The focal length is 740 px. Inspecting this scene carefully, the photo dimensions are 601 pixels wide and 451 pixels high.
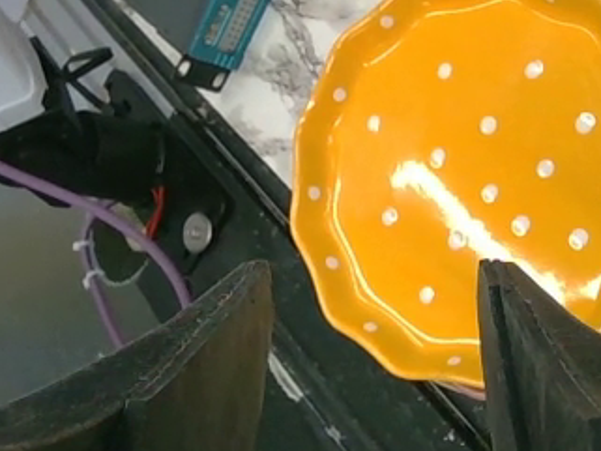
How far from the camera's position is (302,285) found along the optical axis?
0.478 metres

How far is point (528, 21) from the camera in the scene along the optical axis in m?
0.319

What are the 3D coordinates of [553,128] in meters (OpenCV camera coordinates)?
(0.111, -0.043, 0.310)

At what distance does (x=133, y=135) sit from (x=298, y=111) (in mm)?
137

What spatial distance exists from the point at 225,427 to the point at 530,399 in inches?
1.85

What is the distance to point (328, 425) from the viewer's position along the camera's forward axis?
45.0 cm

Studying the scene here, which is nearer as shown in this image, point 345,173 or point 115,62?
point 345,173

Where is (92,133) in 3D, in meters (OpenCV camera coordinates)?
(-0.142, -0.064, 0.530)

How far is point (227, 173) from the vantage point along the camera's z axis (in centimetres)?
53.6

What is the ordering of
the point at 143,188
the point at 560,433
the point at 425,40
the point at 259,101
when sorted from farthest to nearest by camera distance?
the point at 143,188 → the point at 259,101 → the point at 425,40 → the point at 560,433

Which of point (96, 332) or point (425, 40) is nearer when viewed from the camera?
point (425, 40)

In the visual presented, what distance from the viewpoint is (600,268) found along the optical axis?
0.956 ft

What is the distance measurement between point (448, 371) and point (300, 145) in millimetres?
142

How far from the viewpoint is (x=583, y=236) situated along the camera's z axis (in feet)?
0.977

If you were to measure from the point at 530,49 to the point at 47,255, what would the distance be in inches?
19.91

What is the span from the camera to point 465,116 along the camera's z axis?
341 millimetres

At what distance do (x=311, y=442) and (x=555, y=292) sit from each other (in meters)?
0.210

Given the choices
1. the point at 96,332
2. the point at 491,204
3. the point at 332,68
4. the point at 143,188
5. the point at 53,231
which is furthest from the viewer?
the point at 53,231

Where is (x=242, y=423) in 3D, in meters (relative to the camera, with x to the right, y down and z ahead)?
(-0.009, 0.033, 0.126)

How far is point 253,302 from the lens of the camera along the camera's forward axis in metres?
0.134

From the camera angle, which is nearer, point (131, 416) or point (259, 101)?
point (131, 416)

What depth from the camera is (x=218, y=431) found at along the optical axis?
0.366 ft

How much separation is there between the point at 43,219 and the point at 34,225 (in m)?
0.016
